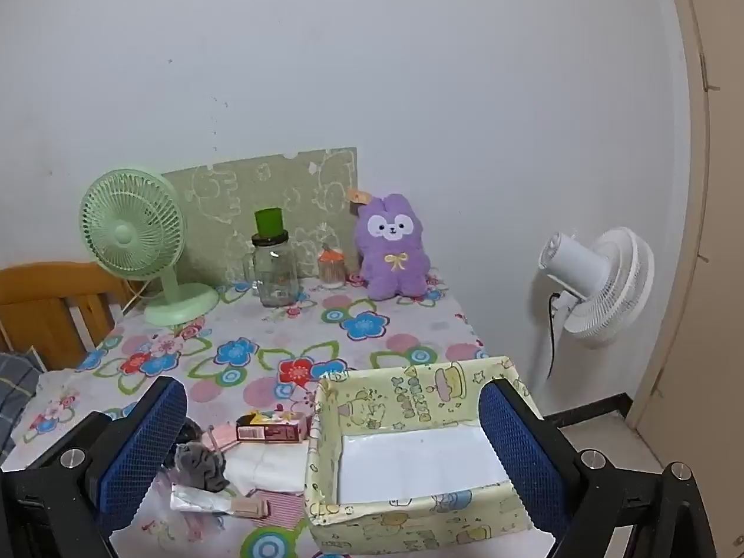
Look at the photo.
[request] Right or left: which way would the grey sock need to move to be horizontally centred in the frame?
[reply] Right
[request] does moving the purple plush rabbit to the white folded cloth located at (264, 465) mean bringing it closer to the camera or farther from the camera?
[reply] Closer
[request] in this photo, which way does the grey sock have to slide to end up at the purple plush rabbit: right or left?
[reply] Right
[request] which direction does the white folded cloth located at (264, 465) need to be dragged to reach the purple plush rabbit, right or left?
[reply] Right
[request] Which side of the image would the open yellow cartoon-print box located at (394, 518) move toward on its way to the white folded cloth located at (264, 465), the left or the right?
[reply] Left
[request] In the robot's view, is the purple plush rabbit narrower than 30cm? Answer yes or no.
[reply] Yes
[request] With respect to the camera, is the purple plush rabbit moved farther or closer when it's brought to the grey sock?
[reply] Closer
[request] To be at the white folded cloth located at (264, 465), must the open yellow cartoon-print box located at (394, 518) go farther from the camera or closer to it?
[reply] Farther
